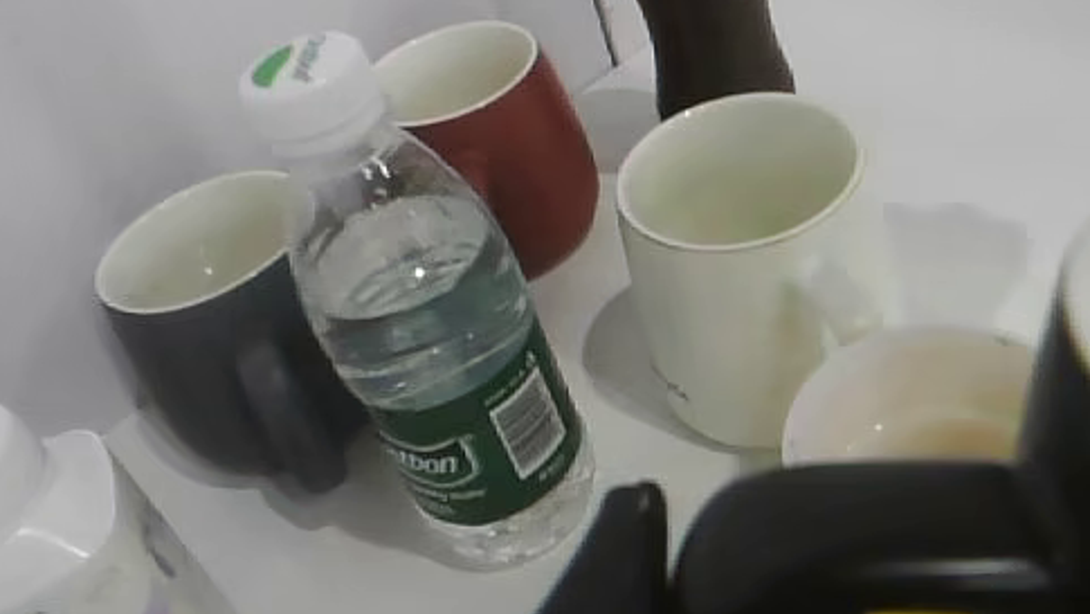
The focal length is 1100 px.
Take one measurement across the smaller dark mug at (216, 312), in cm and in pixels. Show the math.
True size ≈ 11.3 cm
Edges: (178, 192), (268, 477)
Size in pixels = √((268 − 178)² + (477 − 192)²) = 299 px
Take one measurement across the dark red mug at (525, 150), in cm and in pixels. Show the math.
True size ≈ 11.0 cm
Edges: (425, 34), (591, 226)
Size in pixels = √((591 − 425)² + (226 − 34)²) = 254 px
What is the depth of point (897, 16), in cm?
56.2
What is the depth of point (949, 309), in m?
0.397
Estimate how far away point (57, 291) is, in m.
0.427
